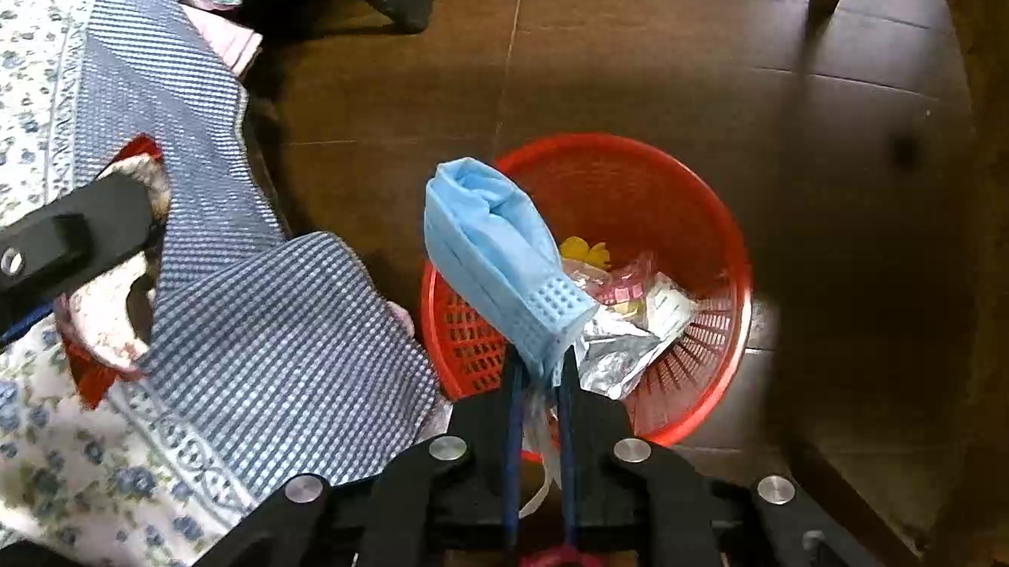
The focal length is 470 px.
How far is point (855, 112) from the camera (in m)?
0.411
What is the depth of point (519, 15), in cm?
53.0
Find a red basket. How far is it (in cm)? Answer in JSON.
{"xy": [594, 186], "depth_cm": 33.9}
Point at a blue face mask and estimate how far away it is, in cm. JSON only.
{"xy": [489, 241], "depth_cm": 11.4}
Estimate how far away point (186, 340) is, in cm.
19.4
